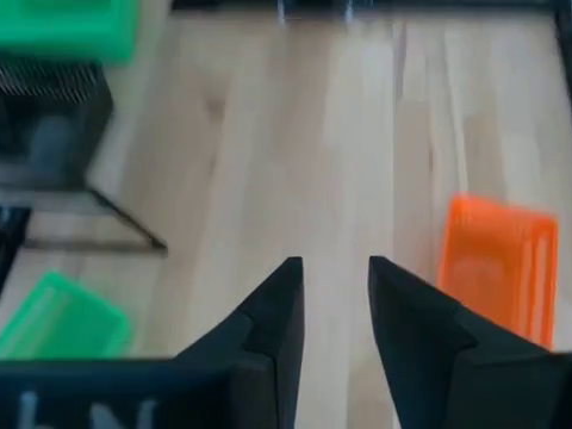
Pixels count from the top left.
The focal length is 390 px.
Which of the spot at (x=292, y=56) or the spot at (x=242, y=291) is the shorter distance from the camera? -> spot at (x=242, y=291)
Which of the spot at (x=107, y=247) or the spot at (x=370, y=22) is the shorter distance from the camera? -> spot at (x=107, y=247)
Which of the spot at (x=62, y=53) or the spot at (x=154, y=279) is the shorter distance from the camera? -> spot at (x=62, y=53)
